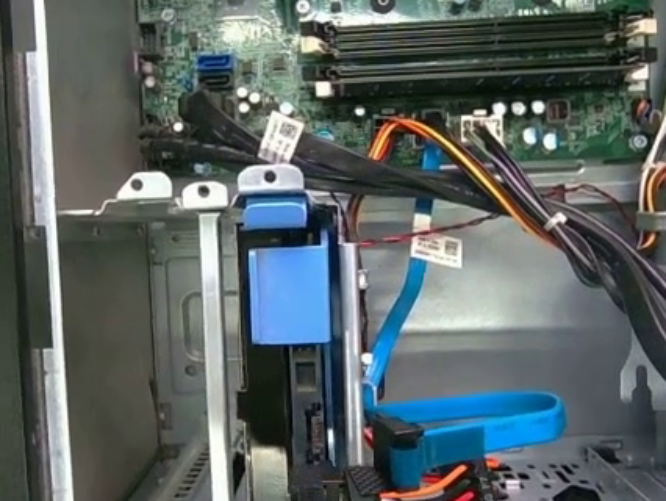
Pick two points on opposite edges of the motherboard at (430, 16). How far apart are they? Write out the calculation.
True size ≈ 24.0 cm
Edge pixels: (139, 16), (649, 16)
Apparent size = 649 - 139 = 510 px
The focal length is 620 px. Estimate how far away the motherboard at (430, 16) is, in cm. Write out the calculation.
Distance from the camera = focal length × true size / apparent size = 620 × 24.0 / 510 = 29.2 cm
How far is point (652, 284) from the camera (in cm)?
22.6
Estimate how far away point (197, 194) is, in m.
0.167
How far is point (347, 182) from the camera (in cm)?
24.4
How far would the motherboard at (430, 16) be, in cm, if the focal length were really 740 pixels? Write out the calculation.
Distance from the camera = focal length × true size / apparent size = 740 × 24.0 / 510 = 34.8 cm
